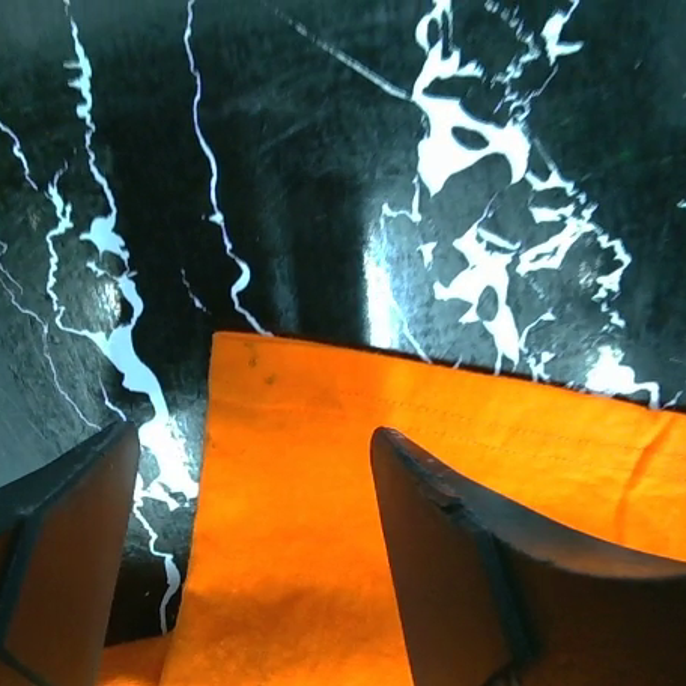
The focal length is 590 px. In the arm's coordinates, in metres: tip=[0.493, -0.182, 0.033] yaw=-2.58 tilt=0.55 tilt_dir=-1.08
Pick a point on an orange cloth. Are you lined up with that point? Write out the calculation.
Orange cloth: at (291, 557)
Going straight down, the gripper lands at: (253, 416)
Offset right in the picture ≈ 0.011 m
Offset up in the picture ≈ -0.044 m
Picture right, in the arm's axes = (cos(yaw), sin(yaw)) = (cos(-2.58), sin(-2.58)) = (-0.846, -0.533)
Picture up, in the arm's axes = (-sin(yaw), cos(yaw)) = (0.533, -0.846)
Move = offset right · picture right + offset up · picture up = 0.011 · (-0.846, -0.533) + (-0.044) · (0.533, -0.846) = (-0.033, 0.031) m
Target = tip + move = (0.493, -0.182) + (-0.033, 0.031) = (0.460, -0.151) m
Distance to move = √((-0.033)² + 0.031²) = 0.045 m
Lined up (within 0.02 m)? 0.045 ≥ 0.02, so no
